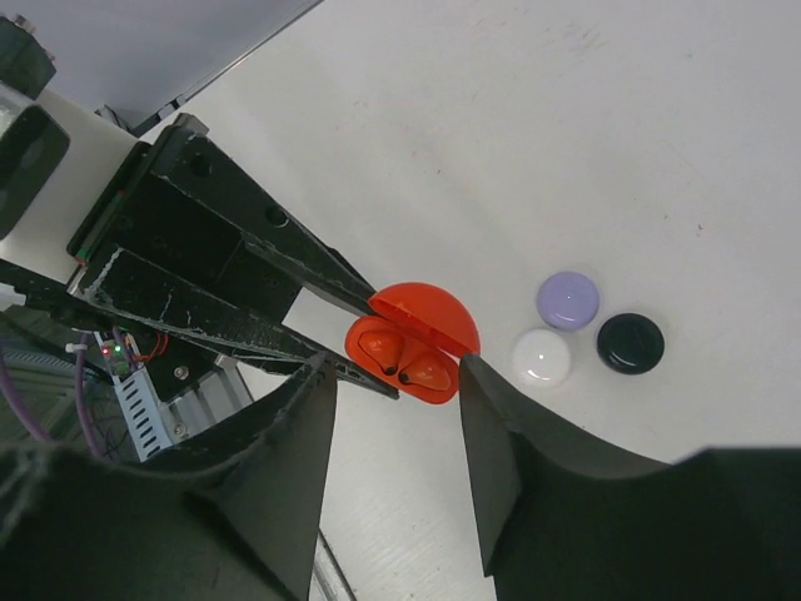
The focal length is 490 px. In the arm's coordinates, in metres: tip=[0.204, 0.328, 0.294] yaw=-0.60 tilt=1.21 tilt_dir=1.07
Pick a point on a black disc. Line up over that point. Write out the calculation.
Black disc: at (630, 338)
Spot straight below the gripper: (422, 381)
Error right in the image ≈ 0.122 m
Error up in the image ≈ 0.063 m
Image right, in the arm's axes = (cos(yaw), sin(yaw)) = (cos(-0.60), sin(-0.60)) = (0.825, -0.565)
Image up, in the arm's axes = (-sin(yaw), cos(yaw)) = (0.565, 0.825)
Move = error right * image right + error up * image up = 0.122 * (0.825, -0.565) + 0.063 * (0.565, 0.825) = (0.136, -0.017) m
Goal = tip + move = (0.204, 0.328) + (0.136, -0.017) = (0.340, 0.311) m
Distance to move = sqrt(0.136^2 + (-0.017)^2) = 0.137 m
Already lined up (within 0.02 m)? 0.137 >= 0.02, so no
